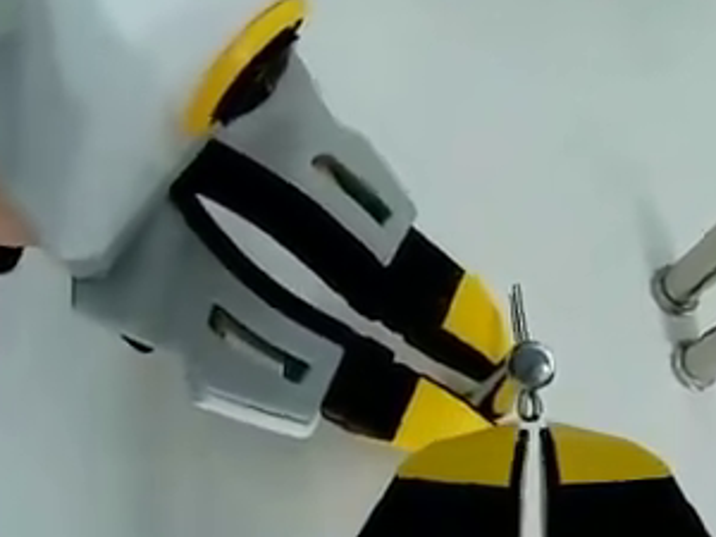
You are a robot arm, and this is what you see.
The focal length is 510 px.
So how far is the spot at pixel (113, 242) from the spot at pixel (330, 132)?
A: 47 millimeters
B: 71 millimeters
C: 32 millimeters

B

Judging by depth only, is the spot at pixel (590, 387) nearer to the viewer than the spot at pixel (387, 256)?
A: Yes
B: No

B

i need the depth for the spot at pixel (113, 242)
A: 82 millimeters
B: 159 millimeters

A

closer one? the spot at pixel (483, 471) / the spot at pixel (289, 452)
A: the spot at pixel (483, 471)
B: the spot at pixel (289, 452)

A

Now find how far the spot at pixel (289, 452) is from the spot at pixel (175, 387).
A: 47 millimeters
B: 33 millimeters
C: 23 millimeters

A

